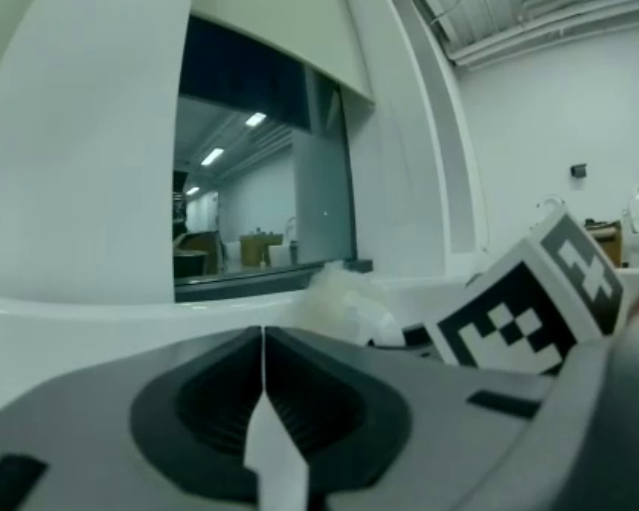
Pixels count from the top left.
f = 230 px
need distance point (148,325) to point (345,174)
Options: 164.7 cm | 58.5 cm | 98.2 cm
98.2 cm
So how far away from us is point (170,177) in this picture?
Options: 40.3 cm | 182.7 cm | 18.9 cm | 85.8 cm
18.9 cm
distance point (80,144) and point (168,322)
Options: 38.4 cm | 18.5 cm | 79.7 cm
18.5 cm
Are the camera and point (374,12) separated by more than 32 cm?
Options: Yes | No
Yes
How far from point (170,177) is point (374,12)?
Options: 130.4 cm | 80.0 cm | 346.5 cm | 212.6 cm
130.4 cm
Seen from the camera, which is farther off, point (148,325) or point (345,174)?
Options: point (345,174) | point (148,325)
point (345,174)
